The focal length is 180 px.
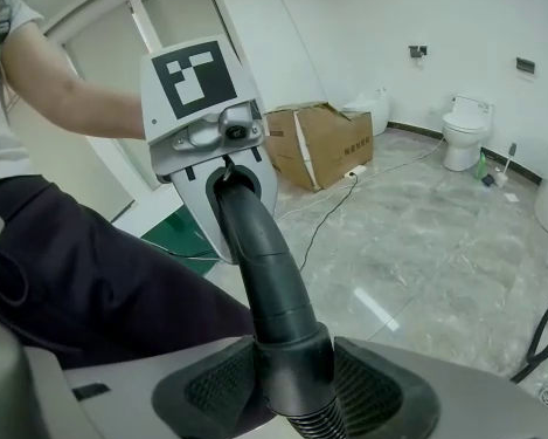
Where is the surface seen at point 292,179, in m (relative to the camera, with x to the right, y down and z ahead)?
(0.176, -0.387, 1.715)

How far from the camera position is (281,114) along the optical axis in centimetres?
126.6

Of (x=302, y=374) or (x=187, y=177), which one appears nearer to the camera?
(x=302, y=374)

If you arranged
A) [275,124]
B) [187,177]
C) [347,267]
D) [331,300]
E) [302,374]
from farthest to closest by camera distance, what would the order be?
[275,124], [347,267], [331,300], [187,177], [302,374]

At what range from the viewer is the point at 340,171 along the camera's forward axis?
150.2 cm

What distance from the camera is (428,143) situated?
161.2 cm

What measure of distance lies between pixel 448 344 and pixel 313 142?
144.7cm

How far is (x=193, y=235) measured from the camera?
43.69 inches

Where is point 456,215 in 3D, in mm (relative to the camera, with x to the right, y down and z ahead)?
(1191, -78, 835)

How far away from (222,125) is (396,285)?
938 mm

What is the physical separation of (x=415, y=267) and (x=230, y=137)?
1.00 metres

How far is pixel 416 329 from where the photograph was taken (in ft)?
1.71

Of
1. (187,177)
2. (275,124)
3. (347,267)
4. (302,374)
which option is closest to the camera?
(302,374)

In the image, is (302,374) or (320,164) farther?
(320,164)

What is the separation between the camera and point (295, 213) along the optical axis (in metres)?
1.39

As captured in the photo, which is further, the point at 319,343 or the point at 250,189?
the point at 250,189

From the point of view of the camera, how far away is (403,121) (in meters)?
1.95

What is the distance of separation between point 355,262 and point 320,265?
19.9 cm

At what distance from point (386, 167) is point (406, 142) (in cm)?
75.3

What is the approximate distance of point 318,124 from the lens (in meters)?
1.24

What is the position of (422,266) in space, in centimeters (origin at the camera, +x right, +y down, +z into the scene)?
(77.1, 21.8, 71.6)

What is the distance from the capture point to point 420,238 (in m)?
0.84

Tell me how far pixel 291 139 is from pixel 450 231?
1.26 meters
